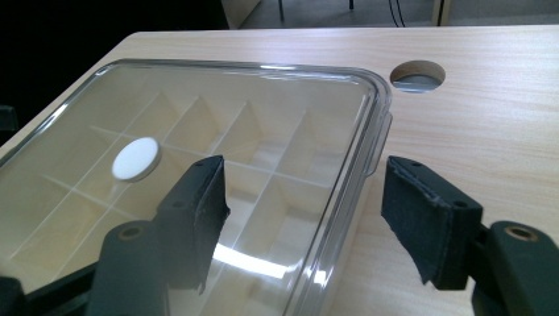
true distance pixel 257,183 to pixel 154,154 - 7.5 cm
pixel 154,154 distance from lens - 18.9 cm
spatial distance pixel 328,240 to pixel 359,99 - 10.4 cm
